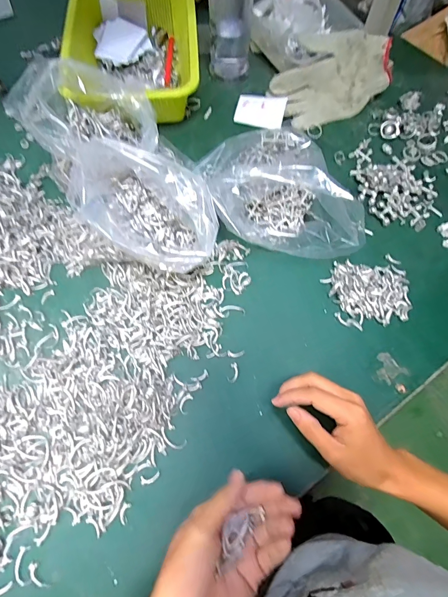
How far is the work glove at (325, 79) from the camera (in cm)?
55.7
